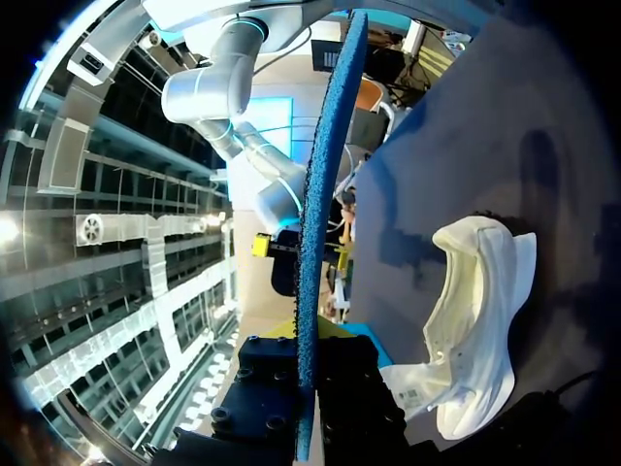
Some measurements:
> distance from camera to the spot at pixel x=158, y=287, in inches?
About 152.2 in.
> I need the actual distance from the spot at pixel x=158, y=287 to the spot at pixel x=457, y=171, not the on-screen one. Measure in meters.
About 5.429 m.
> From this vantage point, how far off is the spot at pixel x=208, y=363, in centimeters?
About 502.0 cm.
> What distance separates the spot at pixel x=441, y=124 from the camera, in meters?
About 0.284 m.
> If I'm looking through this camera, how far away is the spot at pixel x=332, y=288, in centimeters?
About 196.6 cm.
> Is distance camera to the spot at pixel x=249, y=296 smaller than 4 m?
Yes.
